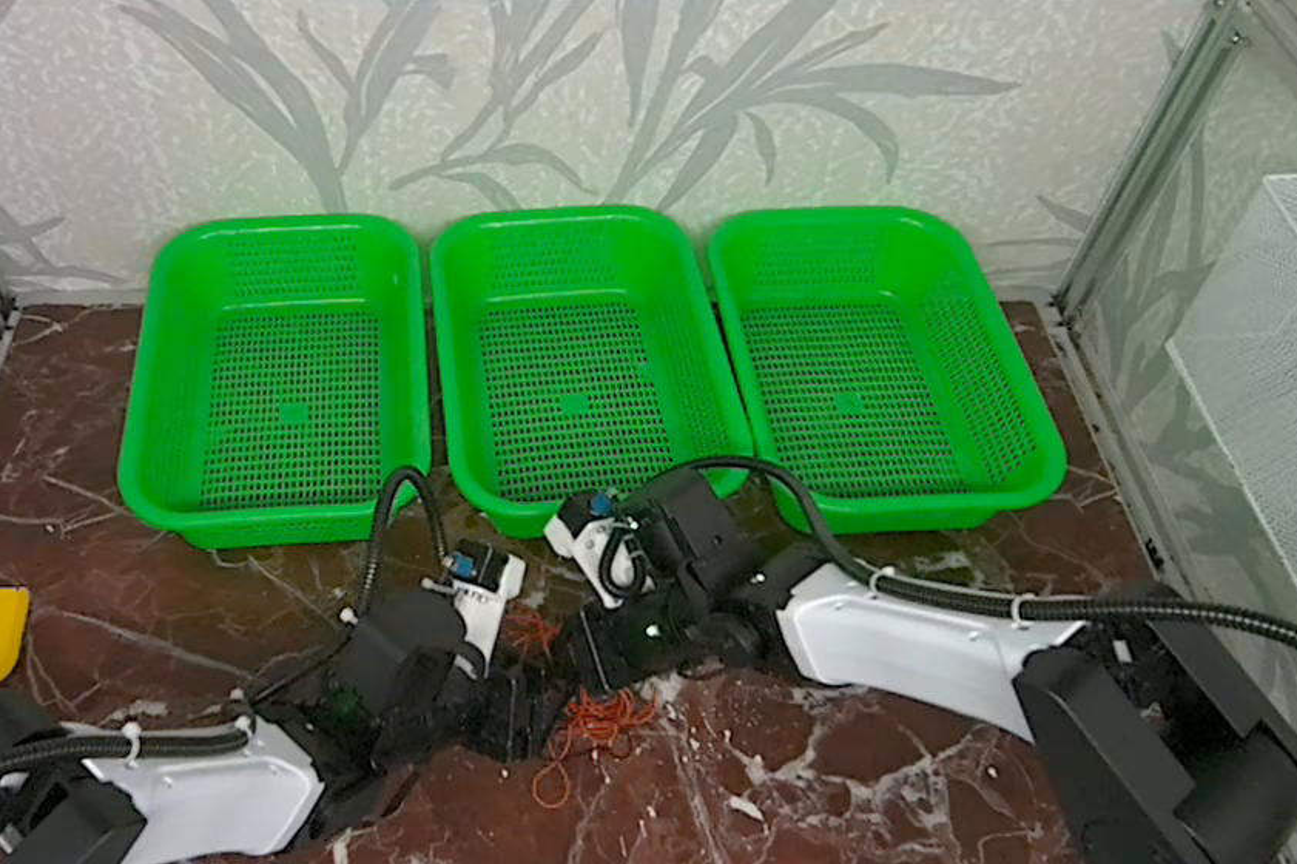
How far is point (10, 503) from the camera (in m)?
1.073
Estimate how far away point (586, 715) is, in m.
0.902
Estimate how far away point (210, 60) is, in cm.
105.2
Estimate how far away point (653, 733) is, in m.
0.927
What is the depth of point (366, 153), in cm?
114.3
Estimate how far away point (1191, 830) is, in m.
0.477
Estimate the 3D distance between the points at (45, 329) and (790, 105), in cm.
80.4
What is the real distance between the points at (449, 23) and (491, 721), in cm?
61.4
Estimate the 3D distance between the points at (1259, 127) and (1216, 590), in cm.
42.4
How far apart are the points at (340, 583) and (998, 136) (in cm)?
78.0
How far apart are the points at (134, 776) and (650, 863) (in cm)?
48.7
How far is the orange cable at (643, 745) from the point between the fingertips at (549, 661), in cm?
10.4
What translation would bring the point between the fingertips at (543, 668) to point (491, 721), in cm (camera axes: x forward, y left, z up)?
-9.5, 4.2, -1.4
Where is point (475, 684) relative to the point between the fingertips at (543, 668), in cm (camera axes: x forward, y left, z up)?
-9.4, 5.2, 1.2
